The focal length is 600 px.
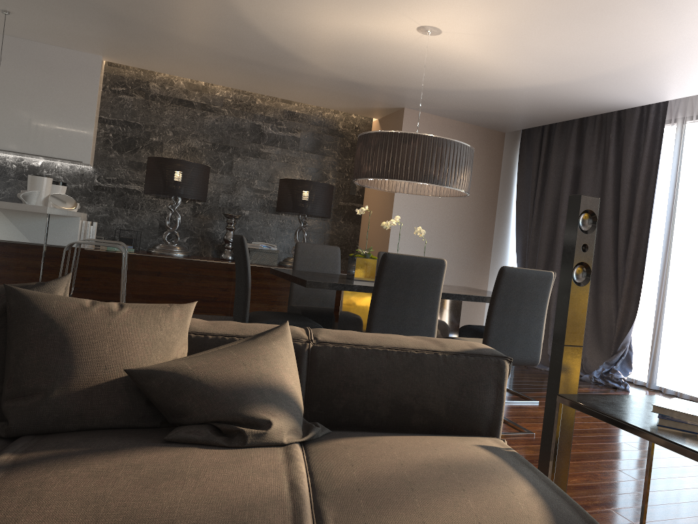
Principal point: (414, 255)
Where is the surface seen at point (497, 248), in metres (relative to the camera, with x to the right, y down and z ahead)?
(0.96, -0.09, 7.01)

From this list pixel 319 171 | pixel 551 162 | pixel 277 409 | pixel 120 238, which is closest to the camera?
pixel 277 409

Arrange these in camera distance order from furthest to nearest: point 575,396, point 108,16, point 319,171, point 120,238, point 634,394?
point 319,171 > point 120,238 > point 634,394 > point 108,16 > point 575,396

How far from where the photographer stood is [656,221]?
5.59m

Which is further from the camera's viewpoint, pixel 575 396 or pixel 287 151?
pixel 287 151

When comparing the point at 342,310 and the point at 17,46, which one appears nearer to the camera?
the point at 342,310

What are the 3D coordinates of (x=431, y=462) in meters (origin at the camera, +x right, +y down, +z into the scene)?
(0.04, 0.53, 1.53)

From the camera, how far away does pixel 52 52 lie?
5521mm

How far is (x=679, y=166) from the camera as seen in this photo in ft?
17.7

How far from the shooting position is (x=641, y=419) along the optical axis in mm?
1756

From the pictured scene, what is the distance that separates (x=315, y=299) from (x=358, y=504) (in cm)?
352

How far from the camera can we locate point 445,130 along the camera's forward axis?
6.58 m

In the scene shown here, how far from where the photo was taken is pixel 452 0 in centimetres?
358

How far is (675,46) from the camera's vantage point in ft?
12.7

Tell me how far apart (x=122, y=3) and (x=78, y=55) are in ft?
5.70

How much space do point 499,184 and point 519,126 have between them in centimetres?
73

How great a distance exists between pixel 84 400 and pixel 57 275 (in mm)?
4510

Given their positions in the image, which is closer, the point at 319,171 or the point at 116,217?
the point at 116,217

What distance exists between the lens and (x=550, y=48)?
417cm

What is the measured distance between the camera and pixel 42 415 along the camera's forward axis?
143cm

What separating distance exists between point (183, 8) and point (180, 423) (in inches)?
142

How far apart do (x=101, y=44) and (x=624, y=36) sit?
4.39m

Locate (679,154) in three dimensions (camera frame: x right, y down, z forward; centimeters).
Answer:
(241, -92, 546)
